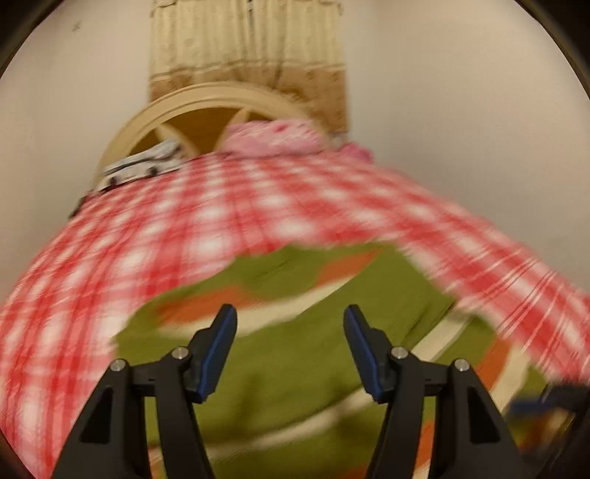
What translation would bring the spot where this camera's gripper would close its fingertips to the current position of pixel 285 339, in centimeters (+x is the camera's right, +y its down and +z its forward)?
(-0.4, 6.0, 10.1)

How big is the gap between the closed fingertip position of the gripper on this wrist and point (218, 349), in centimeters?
5.8

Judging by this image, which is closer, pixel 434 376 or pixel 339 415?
pixel 434 376

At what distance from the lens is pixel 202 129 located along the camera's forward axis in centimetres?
129.7

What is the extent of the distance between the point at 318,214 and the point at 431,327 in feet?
1.147

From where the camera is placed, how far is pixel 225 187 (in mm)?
713

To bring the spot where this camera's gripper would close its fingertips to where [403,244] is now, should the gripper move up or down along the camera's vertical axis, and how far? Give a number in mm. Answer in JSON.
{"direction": "up", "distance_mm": 48}

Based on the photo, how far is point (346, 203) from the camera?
551 millimetres

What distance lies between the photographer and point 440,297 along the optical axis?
236 mm

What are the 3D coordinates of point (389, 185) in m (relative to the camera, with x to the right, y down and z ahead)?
(0.353, -0.231, 0.711)

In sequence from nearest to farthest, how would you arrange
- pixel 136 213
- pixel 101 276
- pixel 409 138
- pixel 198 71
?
pixel 101 276 → pixel 136 213 → pixel 198 71 → pixel 409 138

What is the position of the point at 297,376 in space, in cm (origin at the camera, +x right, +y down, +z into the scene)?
(0.8, 11.7, 18.7)

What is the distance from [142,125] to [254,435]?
5.667ft

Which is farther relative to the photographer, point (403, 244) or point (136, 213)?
point (136, 213)

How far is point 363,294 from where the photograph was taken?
0.276 metres

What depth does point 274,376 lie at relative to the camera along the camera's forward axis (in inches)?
7.52

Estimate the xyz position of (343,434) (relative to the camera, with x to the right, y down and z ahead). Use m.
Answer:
(0.044, 0.150, 0.135)

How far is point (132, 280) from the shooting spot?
0.316 m

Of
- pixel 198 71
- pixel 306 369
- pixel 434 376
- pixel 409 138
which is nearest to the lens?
pixel 434 376

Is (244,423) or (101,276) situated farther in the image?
(101,276)

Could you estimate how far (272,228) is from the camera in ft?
1.485

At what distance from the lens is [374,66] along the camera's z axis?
1.337 metres

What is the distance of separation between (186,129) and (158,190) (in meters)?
0.780

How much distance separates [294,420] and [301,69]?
1.860m

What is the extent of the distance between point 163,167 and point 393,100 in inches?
71.61

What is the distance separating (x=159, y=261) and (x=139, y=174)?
1.002m

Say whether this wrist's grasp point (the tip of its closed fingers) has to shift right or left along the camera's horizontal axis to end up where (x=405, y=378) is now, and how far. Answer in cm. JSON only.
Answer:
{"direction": "right", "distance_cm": 3.8}
